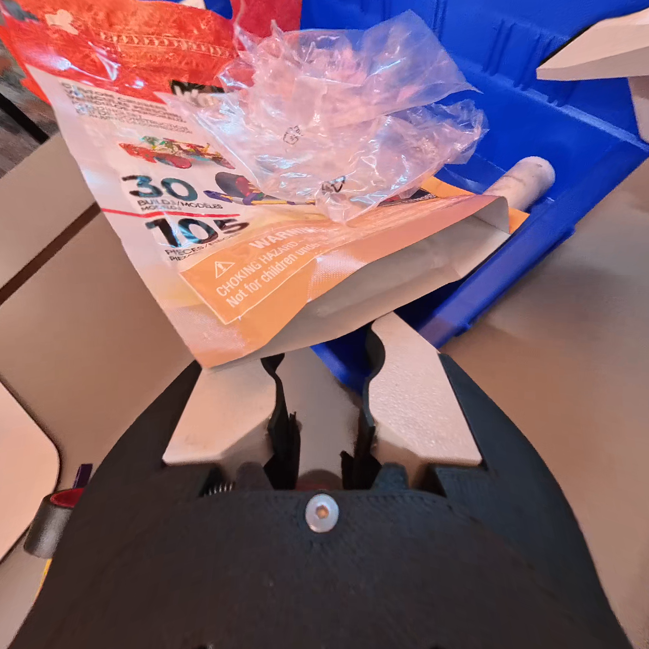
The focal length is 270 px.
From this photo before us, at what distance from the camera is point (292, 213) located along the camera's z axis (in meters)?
0.124

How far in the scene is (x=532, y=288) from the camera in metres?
0.195

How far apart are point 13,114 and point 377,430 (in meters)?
2.014

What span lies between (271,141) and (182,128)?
0.050 metres

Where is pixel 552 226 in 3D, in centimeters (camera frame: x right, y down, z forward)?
(11.8, -5.1, 14.1)

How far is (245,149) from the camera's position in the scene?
152 millimetres

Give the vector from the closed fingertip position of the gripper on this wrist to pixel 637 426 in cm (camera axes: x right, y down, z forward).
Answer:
(18.0, 7.4, 0.5)

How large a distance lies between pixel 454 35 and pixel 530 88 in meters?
0.060

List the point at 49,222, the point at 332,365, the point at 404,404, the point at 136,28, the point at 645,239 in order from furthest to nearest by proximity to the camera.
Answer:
1. the point at 49,222
2. the point at 645,239
3. the point at 136,28
4. the point at 332,365
5. the point at 404,404

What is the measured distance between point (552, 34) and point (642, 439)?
0.226 meters

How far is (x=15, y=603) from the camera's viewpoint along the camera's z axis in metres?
0.168

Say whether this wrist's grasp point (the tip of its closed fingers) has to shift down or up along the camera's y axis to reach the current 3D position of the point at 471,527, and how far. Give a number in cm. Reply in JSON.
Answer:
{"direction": "down", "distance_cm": 5.1}

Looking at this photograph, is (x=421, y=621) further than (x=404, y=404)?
No

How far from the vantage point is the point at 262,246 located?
0.095 metres

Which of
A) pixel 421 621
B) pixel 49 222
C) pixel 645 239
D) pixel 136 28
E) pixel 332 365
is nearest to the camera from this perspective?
pixel 421 621

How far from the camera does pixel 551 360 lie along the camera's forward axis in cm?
17.6

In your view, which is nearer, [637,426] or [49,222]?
[637,426]

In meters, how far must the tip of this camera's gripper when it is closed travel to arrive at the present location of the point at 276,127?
0.104

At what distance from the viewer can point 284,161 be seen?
0.149 metres

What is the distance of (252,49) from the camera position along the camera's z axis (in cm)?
18.8

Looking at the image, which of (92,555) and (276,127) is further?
(276,127)

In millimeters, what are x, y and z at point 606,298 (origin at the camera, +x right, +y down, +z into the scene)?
(191, -17, 185)

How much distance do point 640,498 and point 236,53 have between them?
0.371 meters

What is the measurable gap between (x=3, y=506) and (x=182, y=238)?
24.6 centimetres

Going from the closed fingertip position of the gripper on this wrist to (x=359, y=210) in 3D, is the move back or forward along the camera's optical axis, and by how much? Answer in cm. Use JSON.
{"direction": "back", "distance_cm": 2.2}

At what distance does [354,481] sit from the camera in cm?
16.6

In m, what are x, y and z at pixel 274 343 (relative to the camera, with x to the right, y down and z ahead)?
(-0.015, 0.006, 0.085)
